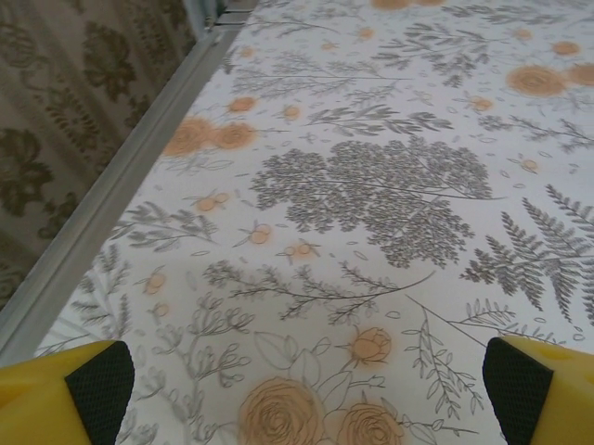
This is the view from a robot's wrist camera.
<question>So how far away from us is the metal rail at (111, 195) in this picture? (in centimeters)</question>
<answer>30.3 centimeters</answer>
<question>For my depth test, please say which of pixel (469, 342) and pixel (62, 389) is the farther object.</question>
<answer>pixel (469, 342)</answer>
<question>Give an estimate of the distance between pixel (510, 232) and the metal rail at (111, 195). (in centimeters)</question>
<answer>29.8 centimeters</answer>
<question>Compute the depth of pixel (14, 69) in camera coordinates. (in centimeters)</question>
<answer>25.4 centimeters</answer>
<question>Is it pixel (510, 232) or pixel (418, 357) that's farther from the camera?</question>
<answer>pixel (510, 232)</answer>
